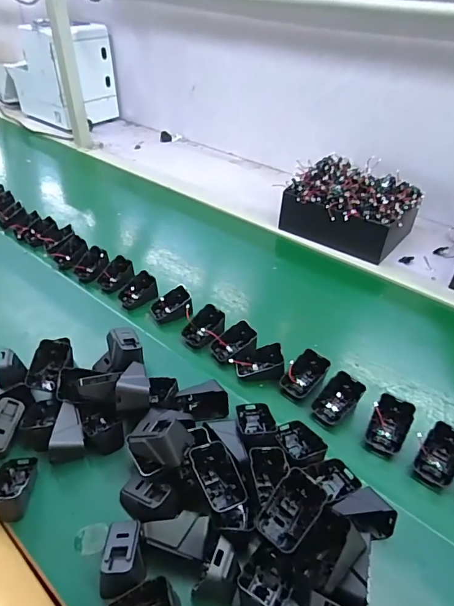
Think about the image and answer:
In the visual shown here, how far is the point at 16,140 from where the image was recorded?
62.82 inches

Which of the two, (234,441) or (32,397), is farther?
(32,397)

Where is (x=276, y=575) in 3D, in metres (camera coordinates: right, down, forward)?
(0.049, 0.269, 0.400)

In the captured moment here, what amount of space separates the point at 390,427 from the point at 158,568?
12.79 inches

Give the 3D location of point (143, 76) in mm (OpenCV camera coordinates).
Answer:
(-273, -729, 1386)

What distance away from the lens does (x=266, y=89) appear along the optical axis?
117.9 cm

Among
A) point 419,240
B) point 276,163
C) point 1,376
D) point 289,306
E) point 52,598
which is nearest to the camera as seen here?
point 52,598

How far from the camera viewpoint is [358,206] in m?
0.823

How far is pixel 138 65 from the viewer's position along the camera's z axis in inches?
53.94

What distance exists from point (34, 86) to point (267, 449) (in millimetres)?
1453

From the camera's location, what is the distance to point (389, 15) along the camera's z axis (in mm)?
891

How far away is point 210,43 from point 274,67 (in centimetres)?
21.5

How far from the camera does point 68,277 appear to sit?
2.597ft

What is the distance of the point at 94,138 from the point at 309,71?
27.02 inches

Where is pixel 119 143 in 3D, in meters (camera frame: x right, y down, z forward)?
(-0.341, -0.500, 1.336)

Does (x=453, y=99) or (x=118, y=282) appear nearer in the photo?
(x=118, y=282)

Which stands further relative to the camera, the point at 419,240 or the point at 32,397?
the point at 419,240

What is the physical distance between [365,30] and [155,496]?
997 millimetres

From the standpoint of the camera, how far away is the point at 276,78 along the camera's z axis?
1.144m

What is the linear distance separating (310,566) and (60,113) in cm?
145.4

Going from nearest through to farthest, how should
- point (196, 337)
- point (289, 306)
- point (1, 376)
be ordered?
point (1, 376) → point (196, 337) → point (289, 306)

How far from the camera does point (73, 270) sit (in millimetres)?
794

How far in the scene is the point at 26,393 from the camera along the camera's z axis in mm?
536
